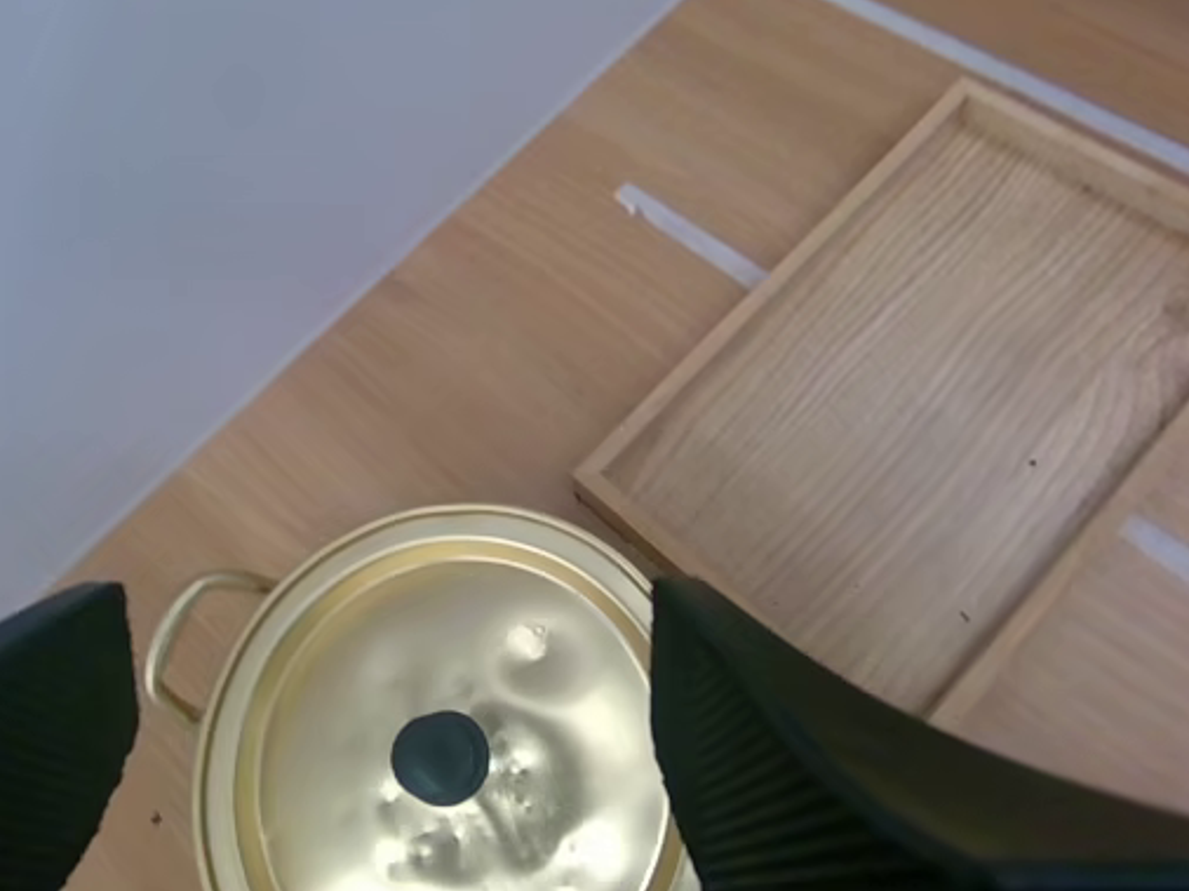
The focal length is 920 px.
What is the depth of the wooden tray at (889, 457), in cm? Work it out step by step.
Real span ≈ 15.8 cm
Opposite edges: (789, 258), (1114, 529)
Span in the image = √((1114 − 789)² + (529 − 258)²) = 423 px
Depth = focal length × real span ÷ span in the image = 920 × 15.8 ÷ 423 = 34.4 cm
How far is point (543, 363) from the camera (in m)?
0.418
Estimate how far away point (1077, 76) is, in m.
0.431
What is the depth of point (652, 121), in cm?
46.4
